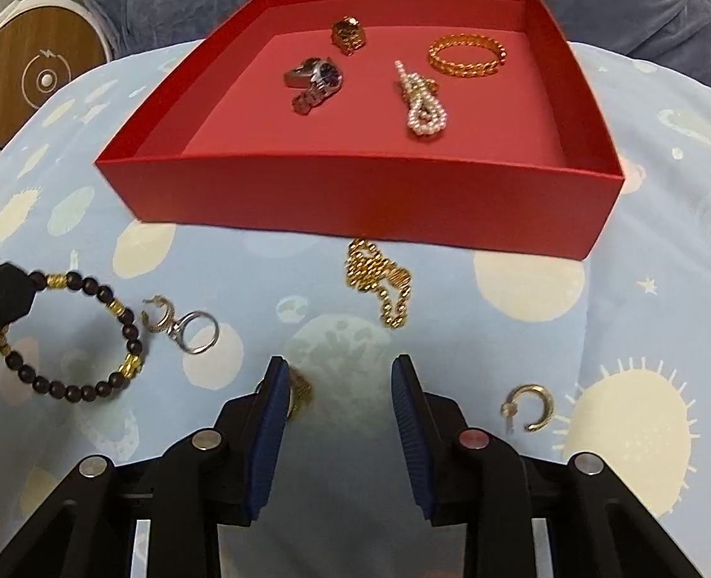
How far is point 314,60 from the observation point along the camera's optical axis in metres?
0.25

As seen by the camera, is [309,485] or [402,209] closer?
[309,485]

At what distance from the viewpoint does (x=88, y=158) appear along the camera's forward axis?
0.26 metres

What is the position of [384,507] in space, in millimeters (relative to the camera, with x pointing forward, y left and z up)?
(118, -11, -75)

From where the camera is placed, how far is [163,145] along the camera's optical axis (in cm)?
21.2

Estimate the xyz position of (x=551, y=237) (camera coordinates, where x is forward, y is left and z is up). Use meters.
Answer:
(0.142, -0.079, 0.020)

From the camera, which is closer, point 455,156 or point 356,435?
point 356,435

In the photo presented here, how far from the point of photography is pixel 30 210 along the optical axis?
24.6cm

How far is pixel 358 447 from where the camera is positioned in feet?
0.43

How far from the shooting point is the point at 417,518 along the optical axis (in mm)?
114

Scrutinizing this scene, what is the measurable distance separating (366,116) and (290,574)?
0.773 ft

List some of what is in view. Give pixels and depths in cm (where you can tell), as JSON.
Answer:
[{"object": "gold hoop earring", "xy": [532, 408]}, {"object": "silver ring", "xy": [197, 332]}, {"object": "small hoop", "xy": [158, 316]}, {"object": "gold chain", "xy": [383, 281]}, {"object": "gold bangle", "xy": [466, 54]}, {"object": "watch", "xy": [314, 83], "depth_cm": 22.8}]

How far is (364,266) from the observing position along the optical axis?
0.17 metres

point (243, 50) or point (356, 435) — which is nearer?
point (356, 435)

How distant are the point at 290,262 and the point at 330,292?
0.084ft

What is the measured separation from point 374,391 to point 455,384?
0.098 feet

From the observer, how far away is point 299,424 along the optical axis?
0.14 metres

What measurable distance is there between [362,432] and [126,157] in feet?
0.62
